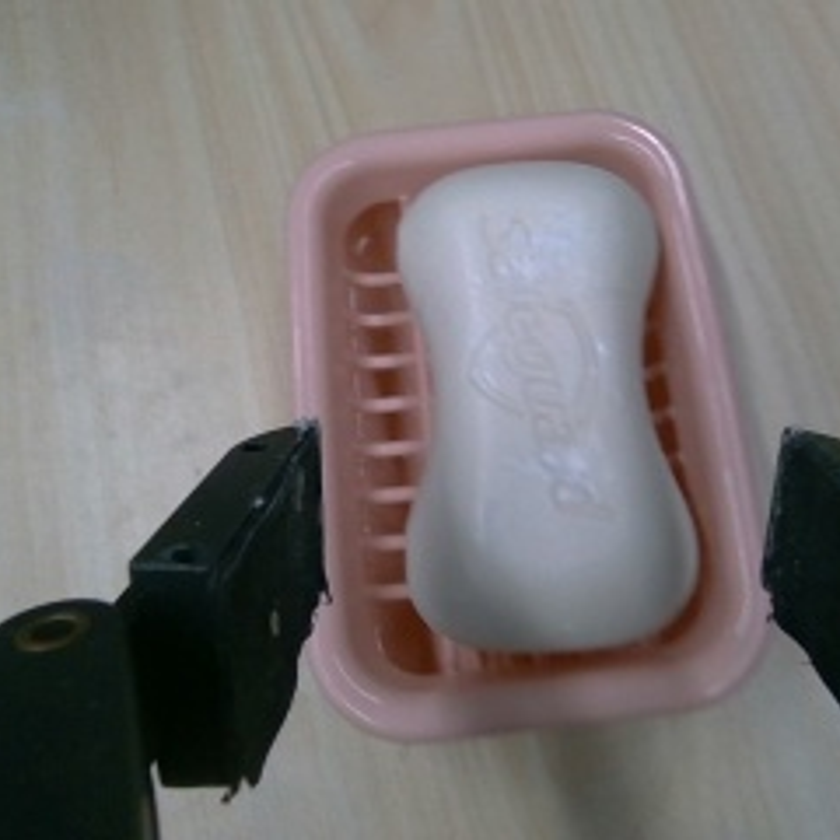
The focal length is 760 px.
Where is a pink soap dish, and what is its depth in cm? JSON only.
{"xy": [425, 691], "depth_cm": 13.1}
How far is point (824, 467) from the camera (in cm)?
8.6
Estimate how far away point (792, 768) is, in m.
0.157
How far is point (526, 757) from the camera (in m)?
0.159
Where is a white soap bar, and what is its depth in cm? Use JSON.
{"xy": [551, 561], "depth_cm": 12.3}
